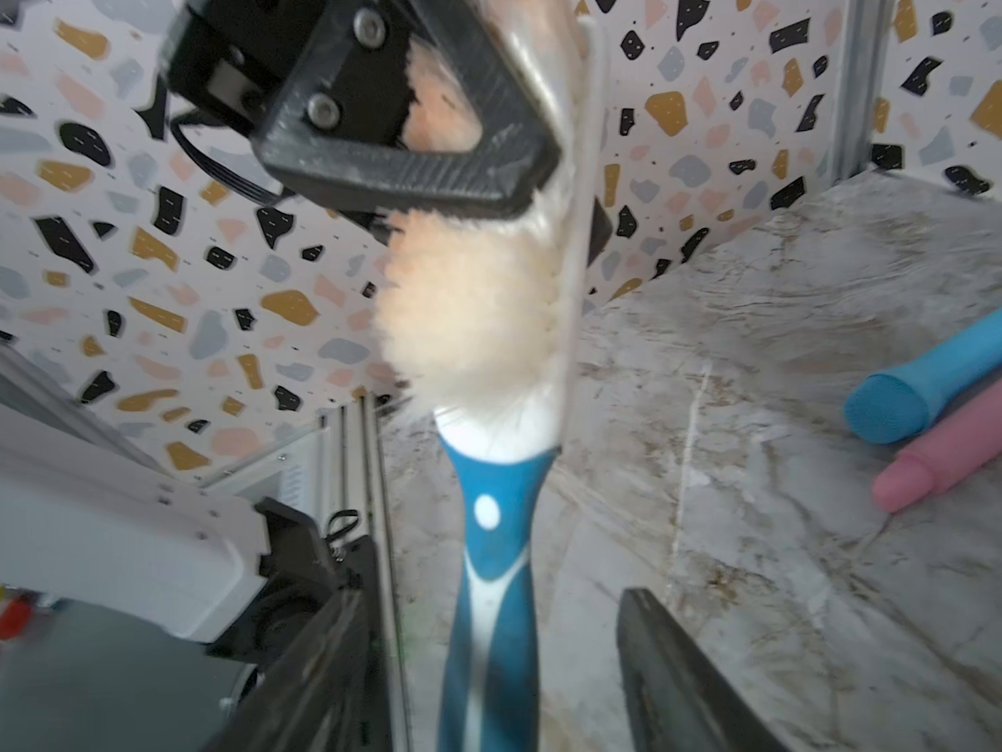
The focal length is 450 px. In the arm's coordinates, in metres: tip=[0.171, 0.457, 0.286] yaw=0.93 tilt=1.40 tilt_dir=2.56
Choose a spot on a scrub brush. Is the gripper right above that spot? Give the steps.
Scrub brush: at (483, 298)
Going straight down, the gripper lands at: (496, 612)
Offset right in the image ≈ 0.014 m, after correcting for the viewing angle (in raw pixels, the point is left of the landing spot)
Offset up in the image ≈ 0.030 m
Image right, in the arm's axes = (cos(yaw), sin(yaw)) = (cos(0.93), sin(0.93)) = (0.598, 0.802)
Image up, in the arm's axes = (-sin(yaw), cos(yaw)) = (-0.802, 0.598)
Move = offset right * image right + offset up * image up = 0.014 * (0.598, 0.802) + 0.030 * (-0.802, 0.598) = (-0.016, 0.029) m
Goal = tip + move = (0.171, 0.457) + (-0.016, 0.029) = (0.155, 0.486) m
Distance to move = sqrt((-0.016)^2 + 0.029^2) = 0.033 m
Lined up (within 0.02 m)? 0.033 >= 0.02, so no
